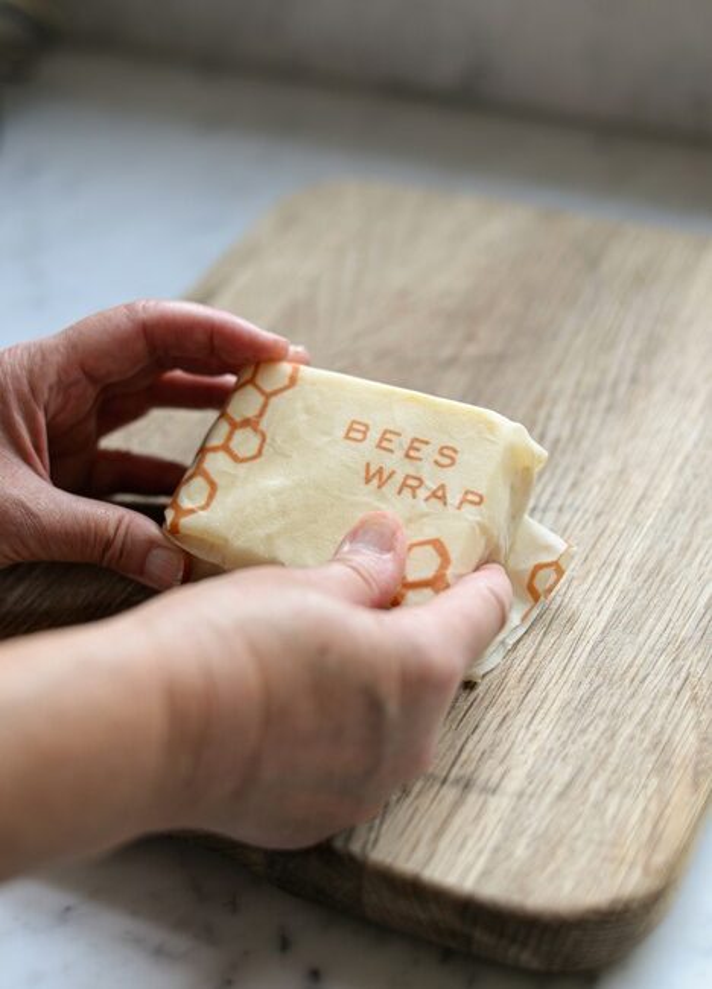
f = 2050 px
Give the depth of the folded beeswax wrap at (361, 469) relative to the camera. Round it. Its depth is about 63 centimeters.
